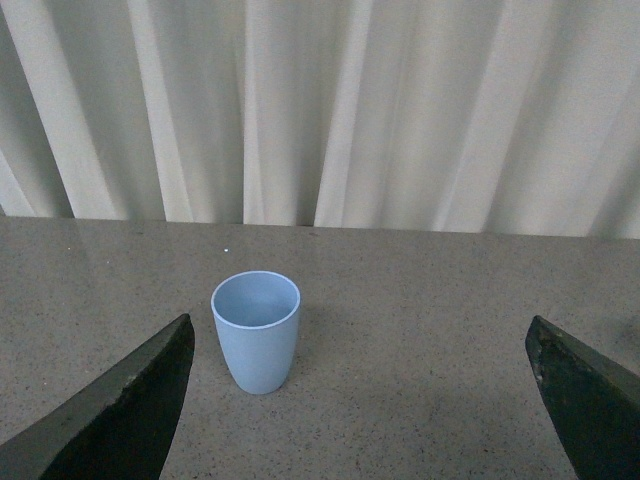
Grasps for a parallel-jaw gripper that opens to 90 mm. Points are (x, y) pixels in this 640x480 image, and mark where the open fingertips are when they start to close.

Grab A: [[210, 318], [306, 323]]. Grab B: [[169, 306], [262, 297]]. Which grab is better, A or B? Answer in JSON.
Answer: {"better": "A", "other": "finger_hits_object"}

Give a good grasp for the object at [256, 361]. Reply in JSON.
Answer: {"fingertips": [[208, 326], [306, 317]]}

